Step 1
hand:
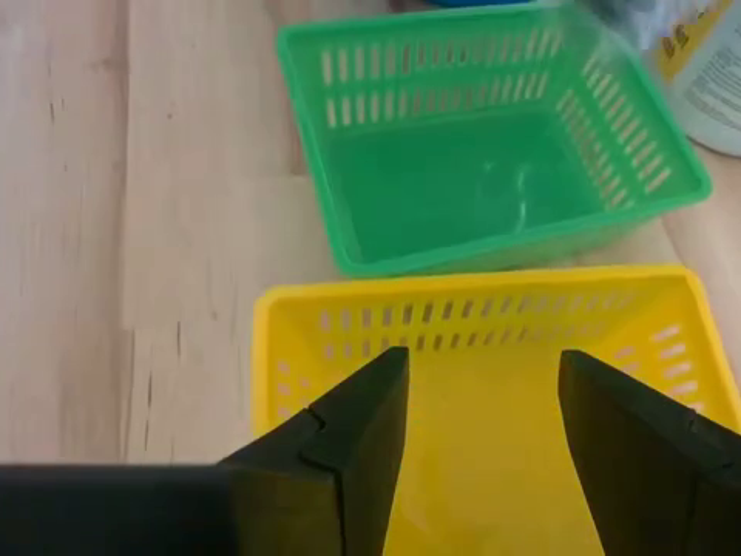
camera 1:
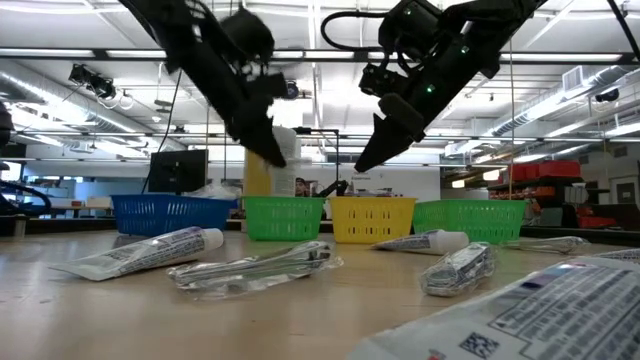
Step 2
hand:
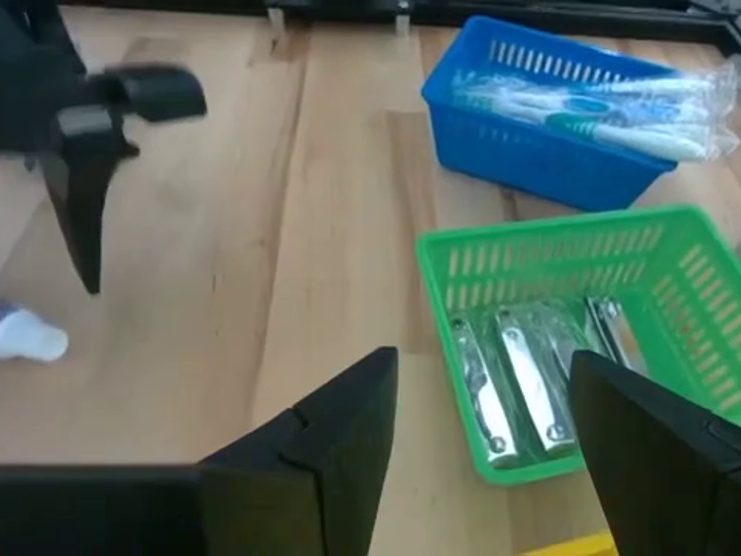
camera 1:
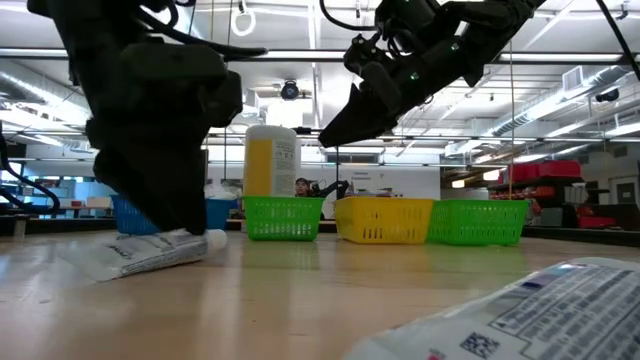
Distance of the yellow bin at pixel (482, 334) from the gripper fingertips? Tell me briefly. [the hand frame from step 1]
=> It measures 87 millimetres.
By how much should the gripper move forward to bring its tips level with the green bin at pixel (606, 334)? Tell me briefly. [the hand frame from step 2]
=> Roughly 139 millimetres ahead of the tips.
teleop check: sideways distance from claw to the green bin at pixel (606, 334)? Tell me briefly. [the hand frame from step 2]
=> I'd say 73 millimetres to the right.
